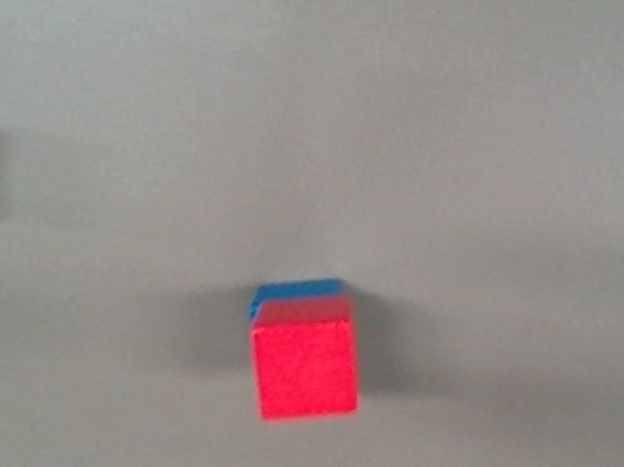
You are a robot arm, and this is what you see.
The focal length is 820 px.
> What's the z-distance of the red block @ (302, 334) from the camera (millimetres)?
398
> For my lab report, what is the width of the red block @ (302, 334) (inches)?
1.9
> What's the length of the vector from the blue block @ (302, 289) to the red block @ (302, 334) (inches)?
3.0
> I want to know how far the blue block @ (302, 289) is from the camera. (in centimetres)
47.0
